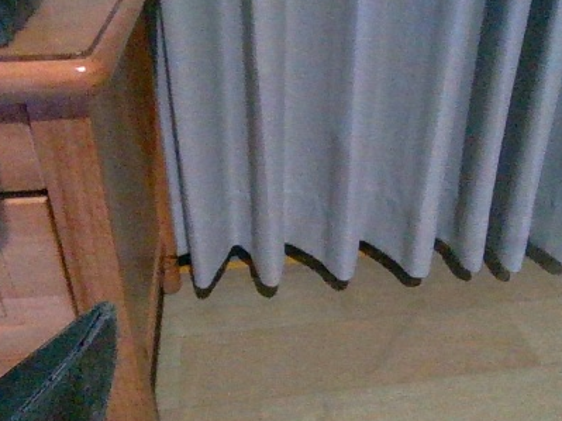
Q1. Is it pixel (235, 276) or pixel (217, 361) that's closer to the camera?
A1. pixel (217, 361)

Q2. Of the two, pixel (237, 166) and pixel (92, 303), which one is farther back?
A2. pixel (237, 166)

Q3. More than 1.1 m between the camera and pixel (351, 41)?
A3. no

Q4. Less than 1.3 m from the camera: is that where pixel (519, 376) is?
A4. yes

